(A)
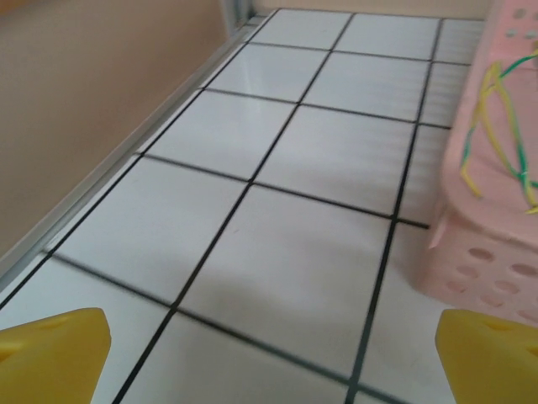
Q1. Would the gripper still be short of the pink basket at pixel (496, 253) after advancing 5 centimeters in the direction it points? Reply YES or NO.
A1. NO

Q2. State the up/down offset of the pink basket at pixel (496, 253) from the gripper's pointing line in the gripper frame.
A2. 0.4 centimeters up

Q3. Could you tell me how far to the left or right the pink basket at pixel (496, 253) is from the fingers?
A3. 8.0 centimeters to the right

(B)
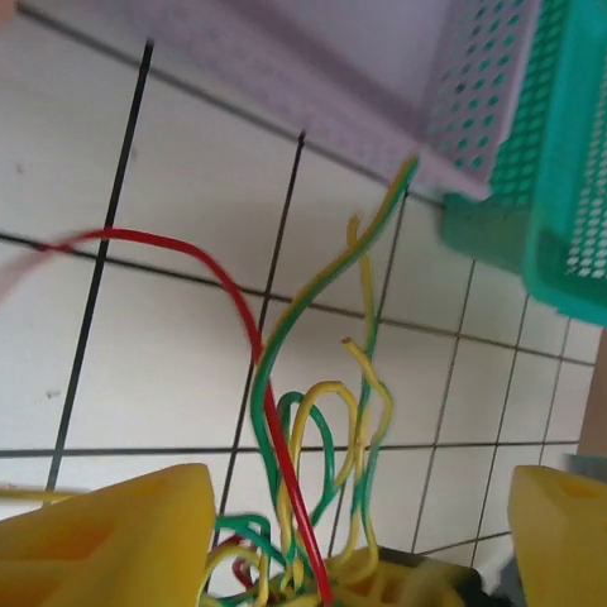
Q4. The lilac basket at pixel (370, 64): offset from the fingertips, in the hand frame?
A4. 0.8 centimeters to the right, 6.9 centimeters up, 31.2 centimeters forward

